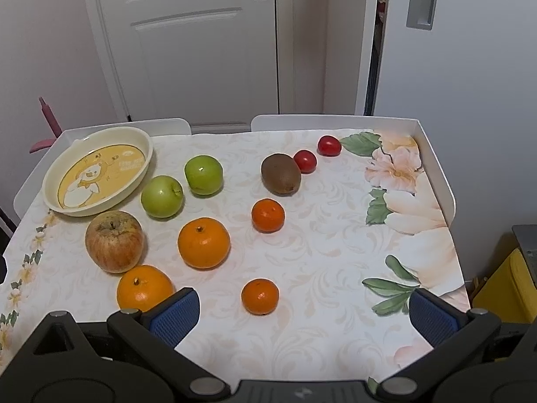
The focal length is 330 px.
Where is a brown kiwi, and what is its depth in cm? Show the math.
Position in the image: (281, 174)
Opposite edges: (261, 174), (300, 174)
Size in the image = 300 − 261 = 39 px
Actual size ≈ 5.3 cm
Distance = focal length × actual size ÷ size in the image = 330 × 5.3 ÷ 39 = 44.8 cm
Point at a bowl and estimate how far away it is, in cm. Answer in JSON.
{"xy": [103, 166], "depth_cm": 47.0}
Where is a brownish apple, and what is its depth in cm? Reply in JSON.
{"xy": [113, 235], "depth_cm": 31.1}
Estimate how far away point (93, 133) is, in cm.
48.7
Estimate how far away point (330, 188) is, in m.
0.45
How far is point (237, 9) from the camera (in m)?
1.10
